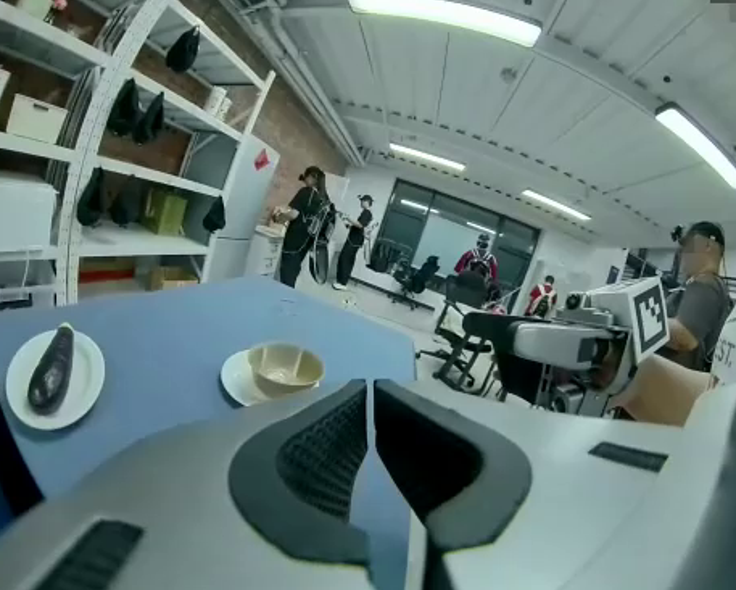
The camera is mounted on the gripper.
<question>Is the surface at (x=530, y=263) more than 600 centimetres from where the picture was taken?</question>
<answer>no</answer>
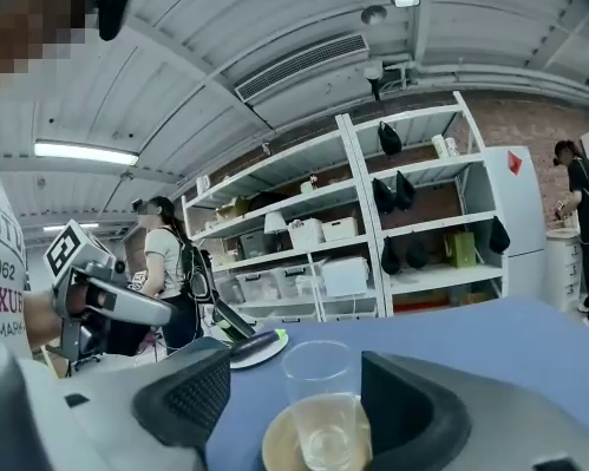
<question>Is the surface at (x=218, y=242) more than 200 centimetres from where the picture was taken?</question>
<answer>yes</answer>
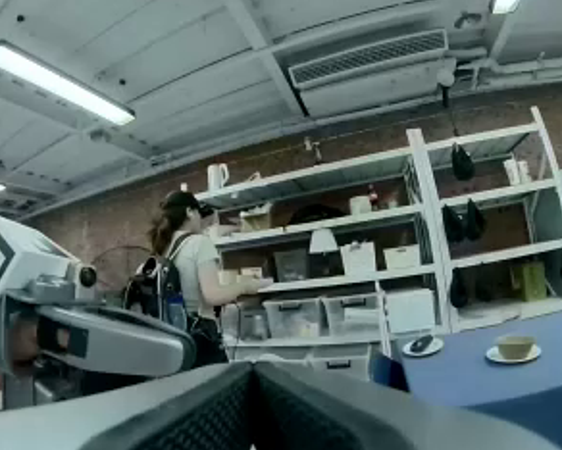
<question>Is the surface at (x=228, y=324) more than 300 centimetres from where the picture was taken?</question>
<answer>no</answer>
